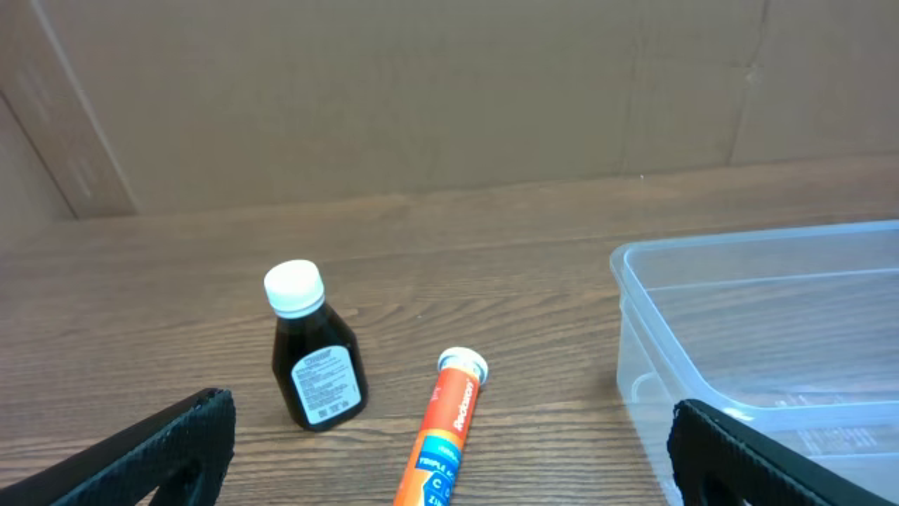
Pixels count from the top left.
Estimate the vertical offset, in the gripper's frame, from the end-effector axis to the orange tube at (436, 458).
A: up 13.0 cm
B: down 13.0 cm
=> B: down 13.0 cm
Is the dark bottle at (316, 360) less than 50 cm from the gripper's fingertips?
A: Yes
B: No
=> A: Yes
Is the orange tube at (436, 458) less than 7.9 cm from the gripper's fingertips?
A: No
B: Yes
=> A: No
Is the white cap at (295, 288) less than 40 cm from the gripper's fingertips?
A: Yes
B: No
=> A: Yes
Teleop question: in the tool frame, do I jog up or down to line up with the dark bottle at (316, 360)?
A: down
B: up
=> A: down
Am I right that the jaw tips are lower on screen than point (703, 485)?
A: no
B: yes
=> A: no
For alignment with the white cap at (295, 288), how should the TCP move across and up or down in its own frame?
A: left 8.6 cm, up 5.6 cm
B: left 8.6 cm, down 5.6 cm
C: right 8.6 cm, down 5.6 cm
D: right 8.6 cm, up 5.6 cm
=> B: left 8.6 cm, down 5.6 cm
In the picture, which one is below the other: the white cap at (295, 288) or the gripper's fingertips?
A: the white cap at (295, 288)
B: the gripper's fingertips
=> B: the gripper's fingertips
